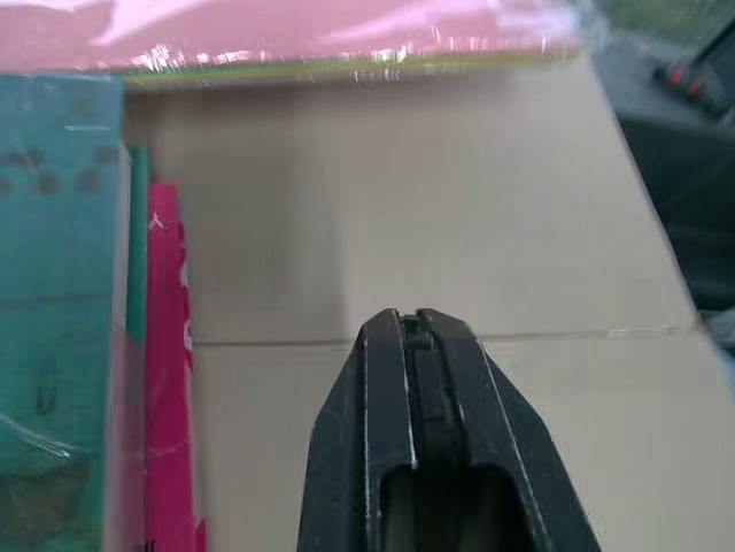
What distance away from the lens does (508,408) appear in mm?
65

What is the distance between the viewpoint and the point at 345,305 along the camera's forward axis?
0.156 m

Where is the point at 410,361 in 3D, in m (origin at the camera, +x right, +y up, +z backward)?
(0.008, -0.014, -0.072)

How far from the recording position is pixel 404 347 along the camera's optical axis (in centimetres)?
7.5

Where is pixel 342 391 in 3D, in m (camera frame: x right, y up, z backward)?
(-0.003, -0.018, -0.070)

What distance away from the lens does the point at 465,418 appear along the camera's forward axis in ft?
0.204

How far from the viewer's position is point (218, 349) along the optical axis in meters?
0.143

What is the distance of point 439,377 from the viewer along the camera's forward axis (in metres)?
0.070

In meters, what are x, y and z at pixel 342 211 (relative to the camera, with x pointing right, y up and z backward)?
(-0.007, 0.025, -0.173)

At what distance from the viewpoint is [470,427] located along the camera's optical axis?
6.1 cm

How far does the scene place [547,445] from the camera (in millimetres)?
61

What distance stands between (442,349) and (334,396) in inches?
0.75

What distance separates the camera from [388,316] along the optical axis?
0.083 meters

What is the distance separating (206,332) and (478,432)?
4.22 inches
